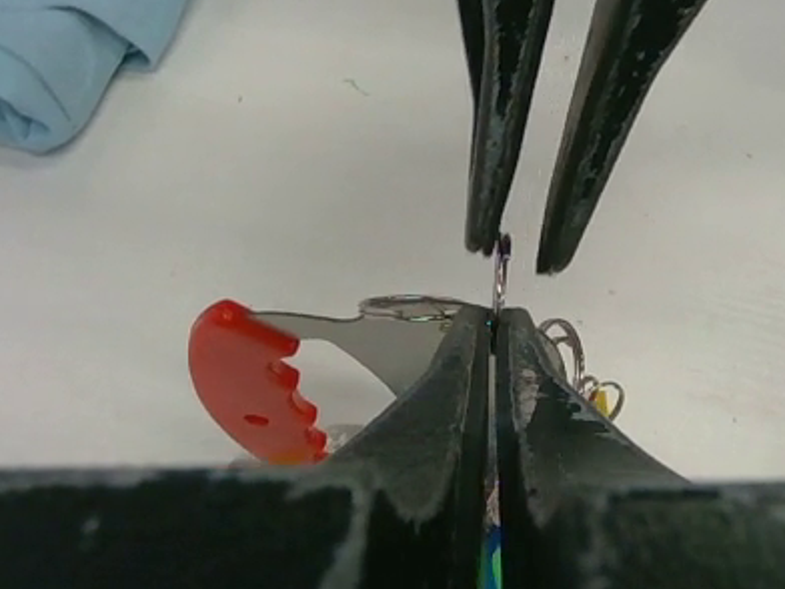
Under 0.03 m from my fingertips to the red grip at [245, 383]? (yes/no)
no
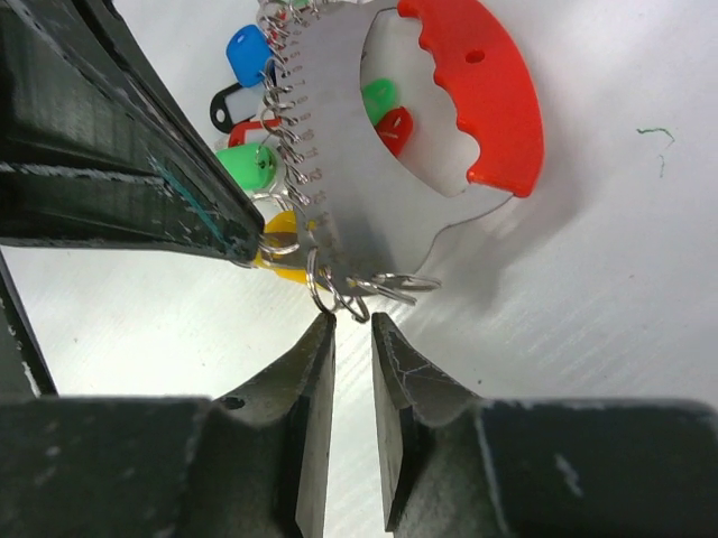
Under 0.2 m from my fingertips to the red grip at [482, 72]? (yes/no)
yes
